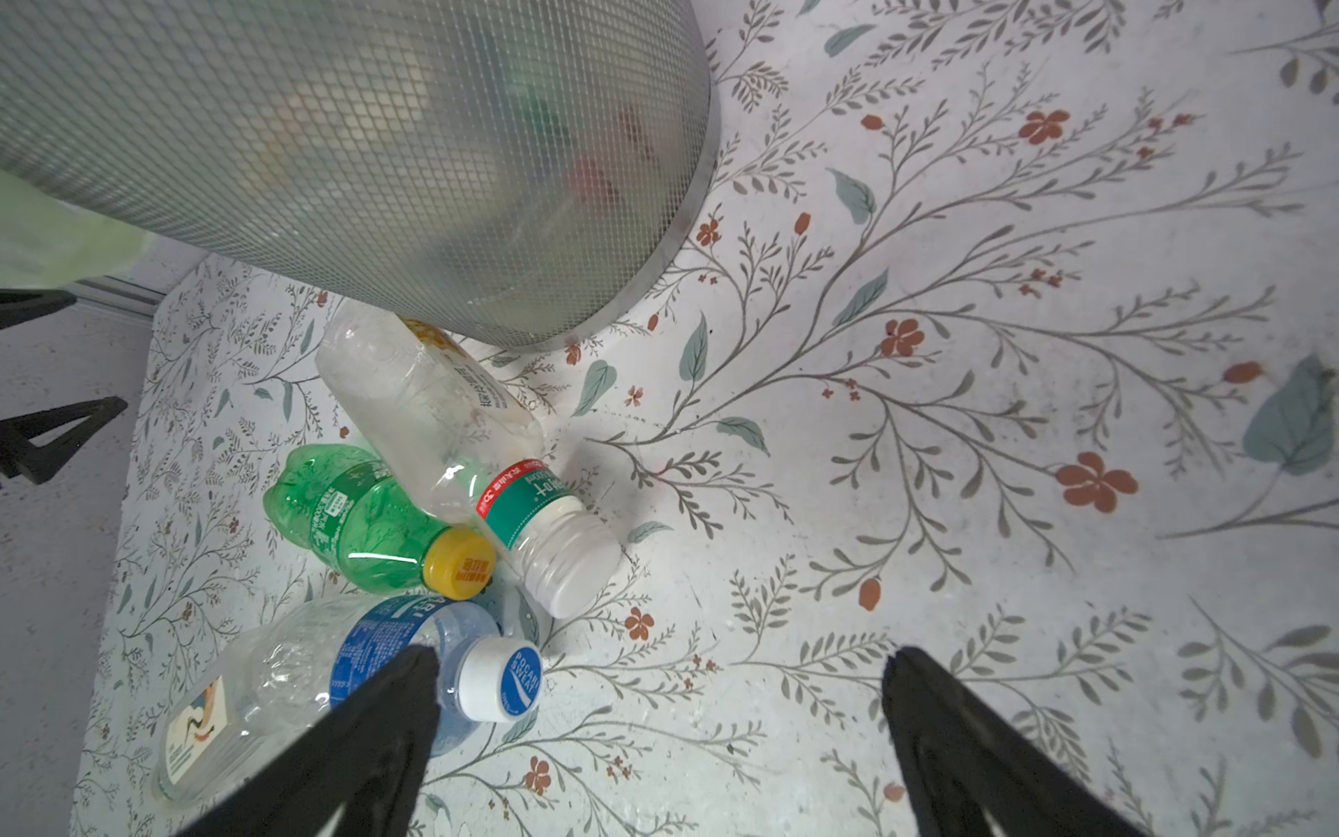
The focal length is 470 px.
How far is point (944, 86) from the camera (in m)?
0.201
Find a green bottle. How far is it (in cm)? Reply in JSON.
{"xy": [337, 503], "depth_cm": 24.5}
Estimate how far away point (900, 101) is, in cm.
20.8
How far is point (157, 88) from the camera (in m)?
0.107
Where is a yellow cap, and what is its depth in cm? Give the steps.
Pixel: (462, 559)
Edge pixels: (429, 548), (489, 579)
Apparent size = sqrt((489 - 429)**2 + (579 - 548)**2) = 68 px
True size ~ 3.3 cm
Depth = focal length * true size / apparent size = 470 * 3.3 / 68 = 22.8 cm
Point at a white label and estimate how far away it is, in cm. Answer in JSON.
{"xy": [192, 730], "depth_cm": 26.6}
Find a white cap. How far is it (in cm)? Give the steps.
Pixel: (499, 684)
Edge pixels: (459, 679), (542, 679)
Apparent size = 542 - 459 = 83 px
True size ~ 3.5 cm
Depth = focal length * true size / apparent size = 470 * 3.5 / 83 = 19.8 cm
